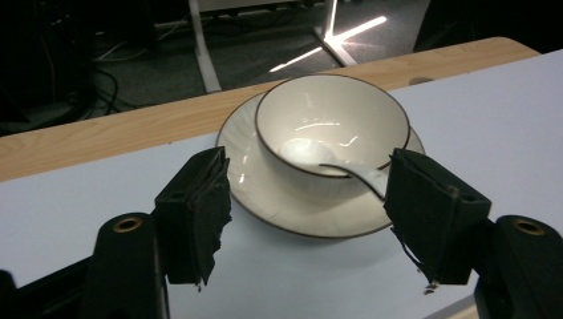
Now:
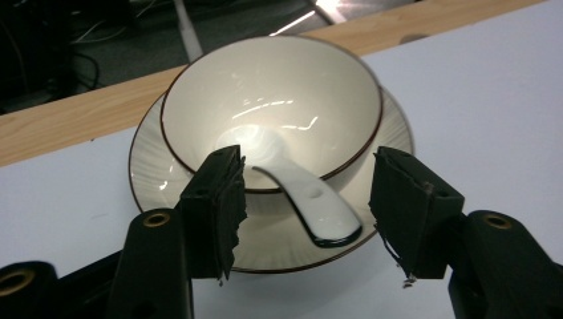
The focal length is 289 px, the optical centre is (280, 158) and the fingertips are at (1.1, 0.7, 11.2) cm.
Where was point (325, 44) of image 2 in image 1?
[365, 83]
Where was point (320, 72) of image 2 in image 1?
[361, 102]
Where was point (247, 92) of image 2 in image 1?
[307, 113]
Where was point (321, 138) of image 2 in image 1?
[358, 154]
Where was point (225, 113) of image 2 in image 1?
[288, 127]
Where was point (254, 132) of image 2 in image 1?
[307, 144]
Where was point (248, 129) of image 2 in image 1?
[303, 141]
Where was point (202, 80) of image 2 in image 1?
[276, 101]
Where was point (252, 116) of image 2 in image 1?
[306, 132]
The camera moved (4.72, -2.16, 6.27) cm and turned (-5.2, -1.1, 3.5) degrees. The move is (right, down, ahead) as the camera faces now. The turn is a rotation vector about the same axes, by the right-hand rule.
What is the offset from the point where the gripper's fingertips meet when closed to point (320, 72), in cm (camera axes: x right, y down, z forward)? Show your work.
In image 1: (361, 102)
Lens distortion: small
With the camera's turn undone = (361, 102) rotated by (5.2, 1.1, -3.5) degrees = (364, 69)
Shift in x = 364 - 320 = 44 px
Pixels from centre = 364 - 280 = 84 px
Depth = (focal length · move right - pixels from centre · move ahead) / shift = (289 · 4.72 - 84 · 6.27) / 44 = (1364.08 - 526.68) / 44 = 837.4 / 44 = 19.0 cm
Right of the camera = (x - centre x) · depth / focal length = (320 - 280) · 19.0 / 289 = 2.6 cm
Down from the camera = (y - centre y) · depth / focal length = (72 - 158) · 19.0 / 289 = -5.7 cm
Offset = (right, down, depth) - fingertips = (2.6, -5.7, 19.0) - (1.1, 0.7, 11.2) = (1.5, -6.4, 7.8) cm
Between the fingers? no
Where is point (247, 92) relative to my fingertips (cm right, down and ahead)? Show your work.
In image 1: (307, 113)
Lens distortion: small
With the camera's turn undone = (307, 113) rotated by (5.2, 1.1, -3.5) degrees = (309, 84)
Shift in x = 309 - 247 = 62 px
Pixels from centre = 309 - 280 = 29 px
Depth = (focal length · move right - pixels from centre · move ahead) / shift = (289 · 4.72 - 29 · 6.27) / 62 = (1364.08 - 181.83) / 62 = 1182.25 / 62 = 19.1 cm
Right of the camera = (x - centre x) · depth / focal length = (247 - 280) · 19.1 / 289 = -2.2 cm
Down from the camera = (y - centre y) · depth / focal length = (92 - 158) · 19.1 / 289 = -4.4 cm
Offset = (right, down, depth) - fingertips = (-2.2, -4.4, 19.1) - (1.1, 0.7, 11.2) = (-3.3, -5.1, 7.9) cm
Between the fingers? no
